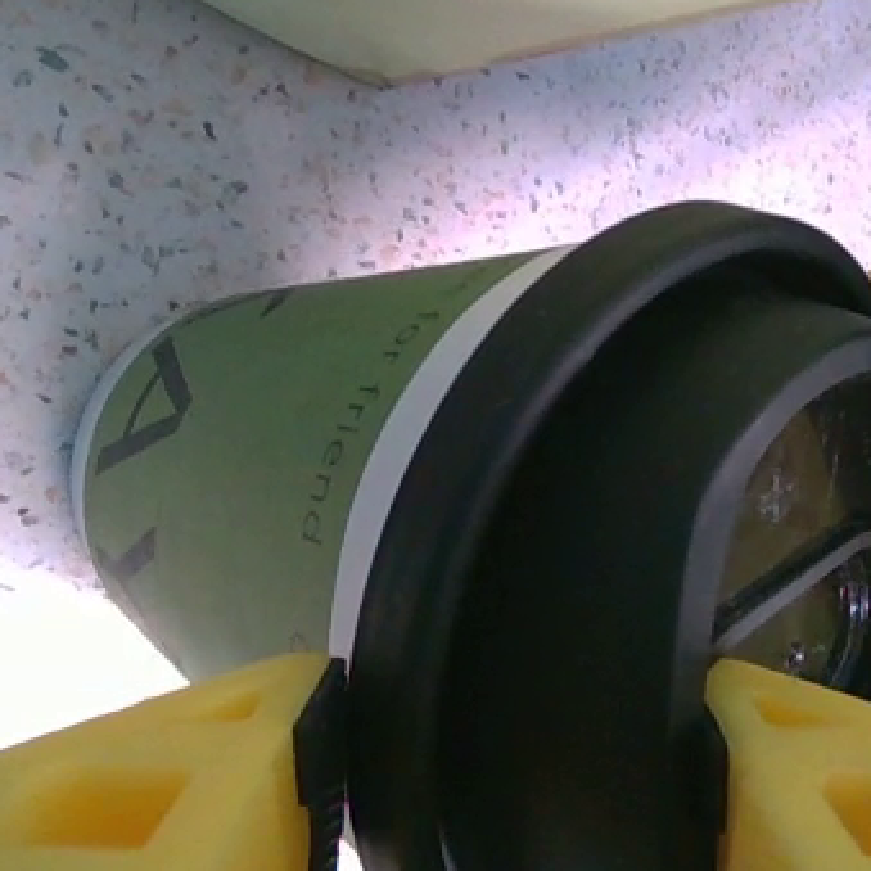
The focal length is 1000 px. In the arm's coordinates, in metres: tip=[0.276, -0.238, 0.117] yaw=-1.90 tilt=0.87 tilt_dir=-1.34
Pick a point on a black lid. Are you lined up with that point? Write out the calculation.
Black lid: at (674, 574)
Going straight down, the gripper lands at: (506, 707)
Offset right in the picture ≈ -0.001 m
Offset up in the picture ≈ 0.018 m
Picture right, in the arm's axes = (cos(yaw), sin(yaw)) = (cos(-1.90), sin(-1.90)) = (-0.323, -0.946)
Picture up, in the arm's axes = (-sin(yaw), cos(yaw)) = (0.946, -0.323)
Move = offset right · picture right + offset up · picture up = -0.001 · (-0.323, -0.946) + 0.018 · (0.946, -0.323) = (0.017, -0.005) m
Target = tip + move = (0.276, -0.238) + (0.017, -0.005) = (0.293, -0.243) m
Length of the move = √(0.017² + (-0.005)²) = 0.018 m
Lined up (within 0.02 m)? 0.018 < 0.02, so yes
